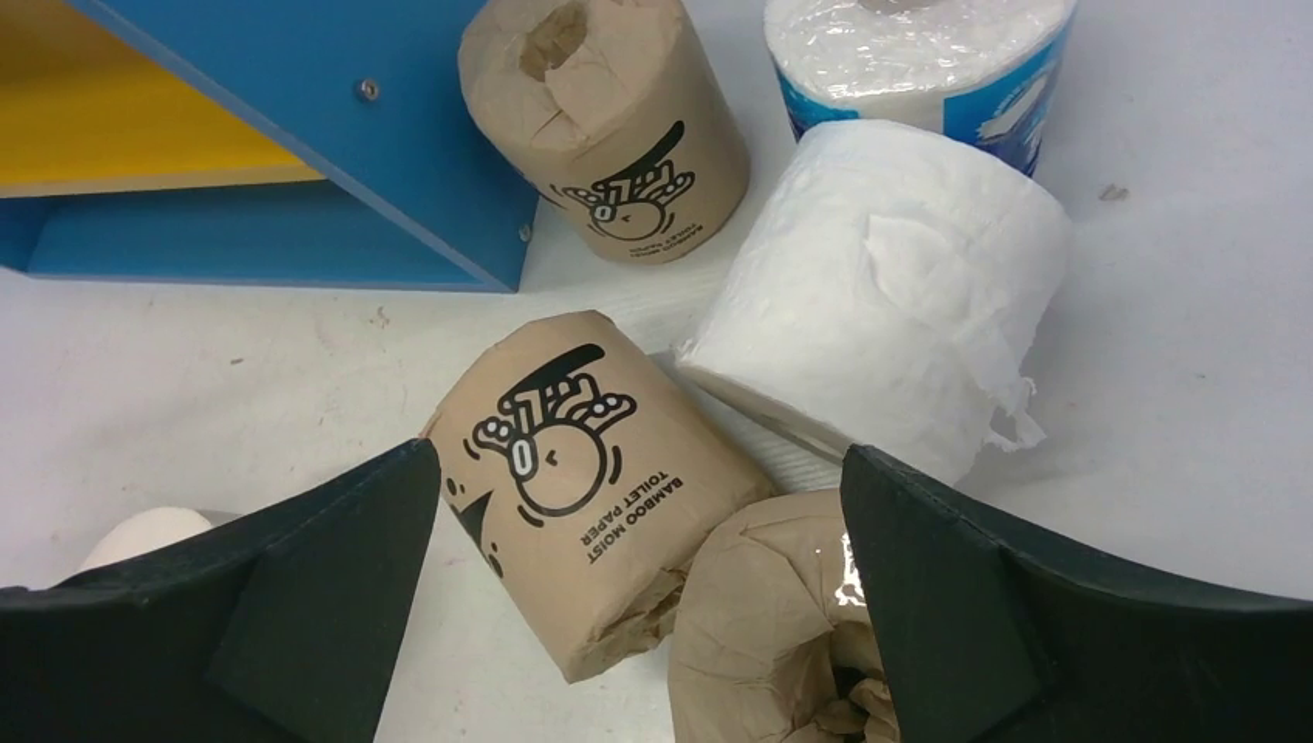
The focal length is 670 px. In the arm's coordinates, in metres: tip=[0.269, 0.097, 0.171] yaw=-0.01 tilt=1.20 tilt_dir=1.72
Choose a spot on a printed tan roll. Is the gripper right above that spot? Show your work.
Printed tan roll: pixel (595, 101)
Where the gripper would land: (740, 496)
Offset right in the picture ~ -0.042 m
Offset up in the picture ~ 0.149 m
Picture right, in the arm's axes = (cos(yaw), sin(yaw)) = (cos(-0.01), sin(-0.01)) = (1.000, -0.010)
Picture up, in the arm's axes = (-sin(yaw), cos(yaw)) = (0.010, 1.000)
Move = offset right * picture right + offset up * picture up = -0.042 * (1.000, -0.010) + 0.149 * (0.010, 1.000) = (-0.041, 0.149) m
Goal = tip + move = (0.269, 0.097) + (-0.041, 0.149) = (0.228, 0.246) m
Distance to move = sqrt((-0.041)**2 + 0.149**2) = 0.155 m
Lined up (within 0.02 m)? 0.155 >= 0.02, so no
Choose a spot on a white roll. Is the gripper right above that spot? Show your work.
White roll: pixel (863, 336)
Where the gripper would land: (740, 496)
Offset right in the picture ~ 0.047 m
Offset up in the picture ~ 0.043 m
Picture right, in the arm's axes = (cos(yaw), sin(yaw)) = (cos(-0.01), sin(-0.01)) = (1.000, -0.010)
Picture up, in the arm's axes = (-sin(yaw), cos(yaw)) = (0.010, 1.000)
Move = offset right * picture right + offset up * picture up = 0.047 * (1.000, -0.010) + 0.043 * (0.010, 1.000) = (0.047, 0.043) m
Goal = tip + move = (0.269, 0.097) + (0.047, 0.043) = (0.316, 0.140) m
Distance to move = sqrt(0.047**2 + 0.043**2) = 0.064 m
Lined up (within 0.02 m)? 0.064 >= 0.02, so no
